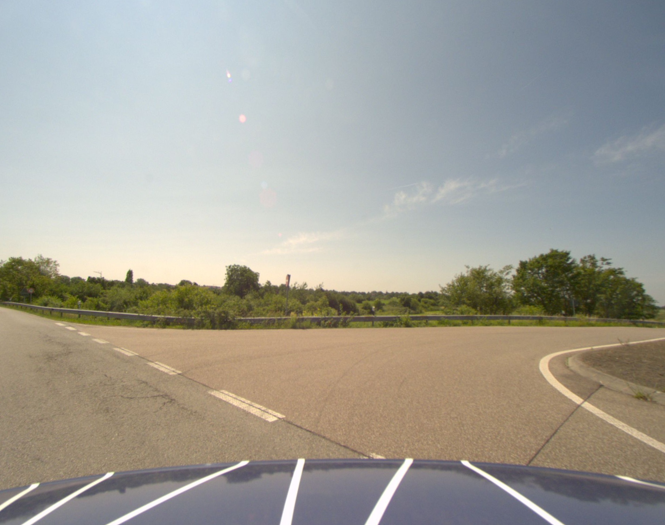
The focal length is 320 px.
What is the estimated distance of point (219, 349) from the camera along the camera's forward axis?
9397 millimetres

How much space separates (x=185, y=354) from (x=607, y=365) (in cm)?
1061

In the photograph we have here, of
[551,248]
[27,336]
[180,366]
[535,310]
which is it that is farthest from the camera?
[551,248]

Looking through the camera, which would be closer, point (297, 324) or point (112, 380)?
point (112, 380)

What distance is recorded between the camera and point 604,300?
51184 mm

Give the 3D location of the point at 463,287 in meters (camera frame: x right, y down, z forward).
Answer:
(11.98, 2.48, 30.94)

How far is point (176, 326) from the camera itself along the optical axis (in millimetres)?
14977

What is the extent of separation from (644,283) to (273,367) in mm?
63123

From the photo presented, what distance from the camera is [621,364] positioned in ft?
25.9

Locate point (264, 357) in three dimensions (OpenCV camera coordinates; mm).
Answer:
(-1915, 2632, 8463)

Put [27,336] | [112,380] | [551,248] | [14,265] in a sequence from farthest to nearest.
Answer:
[14,265], [551,248], [27,336], [112,380]

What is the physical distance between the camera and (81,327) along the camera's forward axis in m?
15.4

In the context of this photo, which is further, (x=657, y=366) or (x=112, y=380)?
(x=657, y=366)

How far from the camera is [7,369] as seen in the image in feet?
20.9

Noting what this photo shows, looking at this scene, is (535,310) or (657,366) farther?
(535,310)

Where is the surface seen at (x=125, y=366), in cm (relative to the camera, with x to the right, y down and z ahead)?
(-501, 248, 700)

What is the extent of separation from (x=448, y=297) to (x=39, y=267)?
6885 centimetres

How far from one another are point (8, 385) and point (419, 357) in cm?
926

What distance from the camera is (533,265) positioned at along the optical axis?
38531mm

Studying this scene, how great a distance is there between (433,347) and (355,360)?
12.0ft

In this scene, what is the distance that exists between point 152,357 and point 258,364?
3.24 m

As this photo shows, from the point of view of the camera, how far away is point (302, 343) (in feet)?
36.4

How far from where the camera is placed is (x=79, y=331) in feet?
45.2
